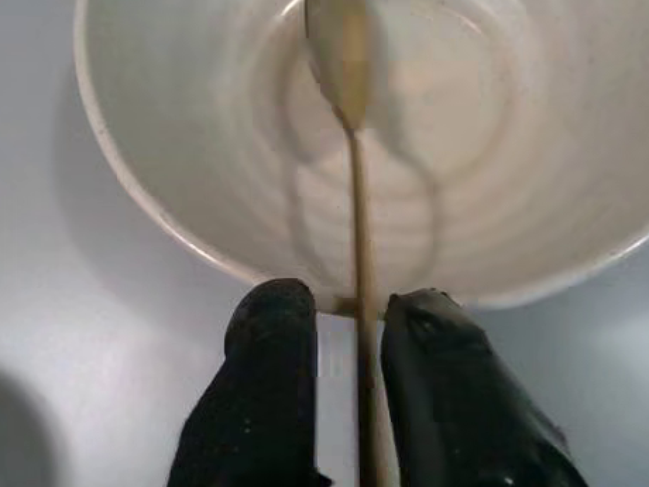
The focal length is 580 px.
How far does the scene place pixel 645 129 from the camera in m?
0.138

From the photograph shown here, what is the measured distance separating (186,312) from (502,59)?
11.7cm

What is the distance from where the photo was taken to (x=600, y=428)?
0.148m

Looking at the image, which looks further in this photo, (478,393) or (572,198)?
(572,198)

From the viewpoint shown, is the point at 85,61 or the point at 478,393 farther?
the point at 85,61

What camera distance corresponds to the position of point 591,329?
15.0 cm

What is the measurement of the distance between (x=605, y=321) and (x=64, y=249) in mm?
156

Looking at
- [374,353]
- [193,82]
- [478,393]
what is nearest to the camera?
[478,393]

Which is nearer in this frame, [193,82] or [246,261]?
[246,261]

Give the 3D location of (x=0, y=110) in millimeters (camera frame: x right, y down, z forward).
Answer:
(-107, -44, 187)

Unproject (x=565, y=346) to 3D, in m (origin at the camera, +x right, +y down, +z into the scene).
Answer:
(0.062, 0.027, 0.150)

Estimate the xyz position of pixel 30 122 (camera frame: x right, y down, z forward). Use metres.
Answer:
(-0.096, -0.039, 0.184)

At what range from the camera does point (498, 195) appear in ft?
0.506

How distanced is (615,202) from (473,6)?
7.4 cm

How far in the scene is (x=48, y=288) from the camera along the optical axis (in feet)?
0.567

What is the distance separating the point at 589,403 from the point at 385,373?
3.47 inches

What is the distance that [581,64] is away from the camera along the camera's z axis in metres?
0.159

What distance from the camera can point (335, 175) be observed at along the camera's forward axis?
0.162 m

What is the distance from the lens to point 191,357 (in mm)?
164

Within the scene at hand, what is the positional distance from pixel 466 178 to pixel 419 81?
32mm

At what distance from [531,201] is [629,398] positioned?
0.057 m

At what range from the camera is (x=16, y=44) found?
192 millimetres

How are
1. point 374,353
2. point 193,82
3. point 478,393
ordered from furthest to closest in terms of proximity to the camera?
1. point 193,82
2. point 374,353
3. point 478,393
